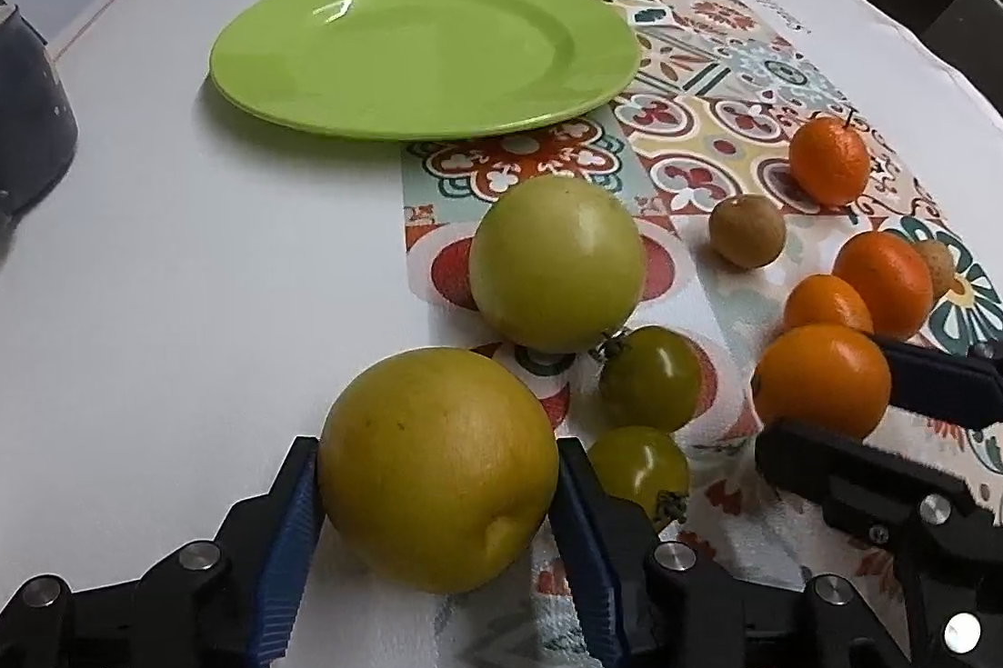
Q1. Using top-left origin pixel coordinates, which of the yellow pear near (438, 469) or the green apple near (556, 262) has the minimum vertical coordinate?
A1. the green apple

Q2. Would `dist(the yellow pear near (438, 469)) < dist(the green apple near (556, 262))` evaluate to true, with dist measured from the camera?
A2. yes

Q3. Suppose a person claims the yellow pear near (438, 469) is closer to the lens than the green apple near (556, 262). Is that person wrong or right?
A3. right

